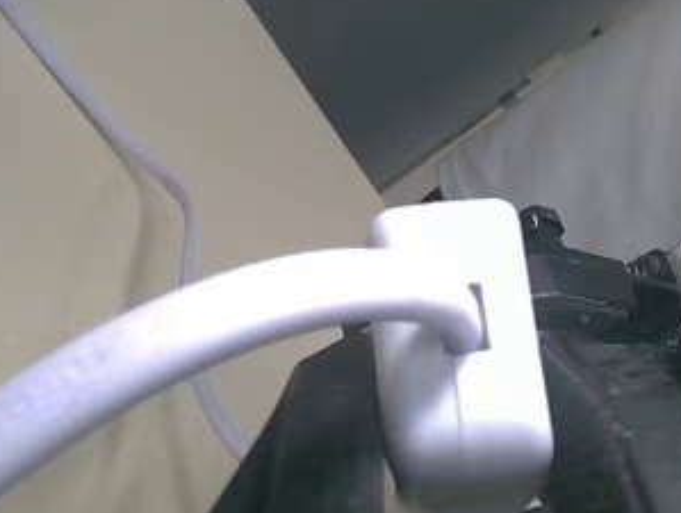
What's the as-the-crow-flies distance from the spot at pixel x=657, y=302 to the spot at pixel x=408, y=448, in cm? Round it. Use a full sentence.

Measured in 3D, the distance from the spot at pixel x=657, y=302 to the spot at pixel x=408, y=448 is 10 cm.

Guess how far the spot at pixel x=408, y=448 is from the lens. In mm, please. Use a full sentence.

The spot at pixel x=408, y=448 is at a depth of 76 mm.

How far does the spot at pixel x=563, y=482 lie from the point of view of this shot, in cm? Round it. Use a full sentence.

In camera coordinates, the spot at pixel x=563, y=482 has a depth of 8 cm.

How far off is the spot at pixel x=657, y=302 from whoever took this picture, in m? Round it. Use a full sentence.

The camera is separated from the spot at pixel x=657, y=302 by 0.16 m.

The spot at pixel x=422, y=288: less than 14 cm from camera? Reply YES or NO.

YES

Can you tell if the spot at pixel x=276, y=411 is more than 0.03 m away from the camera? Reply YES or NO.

YES

